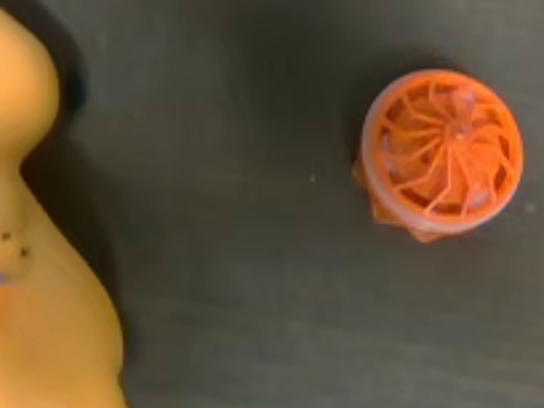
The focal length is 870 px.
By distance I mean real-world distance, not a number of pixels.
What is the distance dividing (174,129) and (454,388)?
0.398ft

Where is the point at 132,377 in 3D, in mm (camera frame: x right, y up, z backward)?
(-41, -52, -262)

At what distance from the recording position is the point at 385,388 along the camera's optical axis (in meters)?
0.27

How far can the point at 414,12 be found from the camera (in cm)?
30.3

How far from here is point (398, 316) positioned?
0.904 ft

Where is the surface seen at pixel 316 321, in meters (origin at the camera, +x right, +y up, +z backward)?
(0.014, -0.037, -0.272)

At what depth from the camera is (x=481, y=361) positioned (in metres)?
0.27

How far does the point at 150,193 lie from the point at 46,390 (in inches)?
3.53

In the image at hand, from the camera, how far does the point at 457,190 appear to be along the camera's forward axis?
262 mm

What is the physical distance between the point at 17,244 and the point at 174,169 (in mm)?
88

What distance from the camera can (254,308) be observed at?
0.27 m

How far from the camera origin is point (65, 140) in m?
0.28

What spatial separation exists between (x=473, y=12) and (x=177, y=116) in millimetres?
111

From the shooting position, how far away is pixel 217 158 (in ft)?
0.93

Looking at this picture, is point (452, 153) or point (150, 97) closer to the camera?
point (452, 153)

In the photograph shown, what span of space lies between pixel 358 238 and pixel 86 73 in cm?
10.0

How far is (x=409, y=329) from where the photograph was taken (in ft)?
0.90

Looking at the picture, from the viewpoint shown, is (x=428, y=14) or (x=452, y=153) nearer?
(x=452, y=153)

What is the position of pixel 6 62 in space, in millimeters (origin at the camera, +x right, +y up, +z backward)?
(-66, 35, -233)

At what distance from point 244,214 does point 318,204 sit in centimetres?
2.4

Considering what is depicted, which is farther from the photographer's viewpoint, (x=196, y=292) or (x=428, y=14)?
(x=428, y=14)
